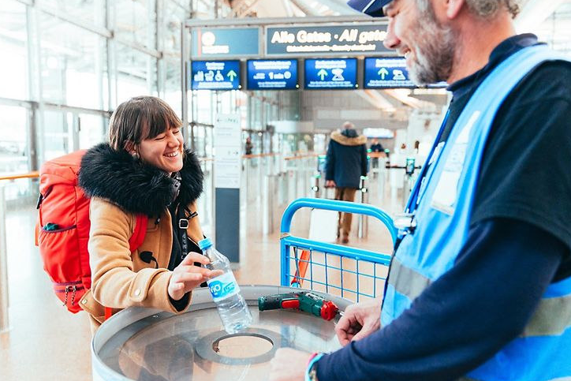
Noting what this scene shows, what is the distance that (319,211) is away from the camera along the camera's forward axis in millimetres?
3042

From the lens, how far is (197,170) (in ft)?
6.13

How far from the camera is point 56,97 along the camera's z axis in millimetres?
9630

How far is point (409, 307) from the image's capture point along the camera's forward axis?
33.1 inches

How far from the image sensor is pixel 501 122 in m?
0.75

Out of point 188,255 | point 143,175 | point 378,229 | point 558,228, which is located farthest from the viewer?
point 378,229

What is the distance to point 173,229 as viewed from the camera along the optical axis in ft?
5.70

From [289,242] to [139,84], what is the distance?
11629 millimetres

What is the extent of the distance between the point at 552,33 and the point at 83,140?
21745mm

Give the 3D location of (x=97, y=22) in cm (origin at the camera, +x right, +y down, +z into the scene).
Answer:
(-405, -361, 1082)

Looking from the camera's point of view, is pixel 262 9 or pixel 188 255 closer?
pixel 188 255

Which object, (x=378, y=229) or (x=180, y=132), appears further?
(x=378, y=229)

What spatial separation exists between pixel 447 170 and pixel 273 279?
4112 millimetres

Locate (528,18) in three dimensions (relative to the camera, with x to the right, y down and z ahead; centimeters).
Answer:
(370, -262, 776)

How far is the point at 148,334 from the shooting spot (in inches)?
56.7

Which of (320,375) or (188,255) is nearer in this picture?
(320,375)

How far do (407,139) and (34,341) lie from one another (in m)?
17.0

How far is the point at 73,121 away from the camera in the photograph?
10.1 metres

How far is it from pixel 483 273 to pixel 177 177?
1.26m

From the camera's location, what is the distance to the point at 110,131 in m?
1.66

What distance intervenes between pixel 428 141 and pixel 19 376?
44.6ft

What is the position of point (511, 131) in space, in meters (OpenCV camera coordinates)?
(0.32, -0.08, 0.72)

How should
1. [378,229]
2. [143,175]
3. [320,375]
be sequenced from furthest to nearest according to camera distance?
[378,229]
[143,175]
[320,375]
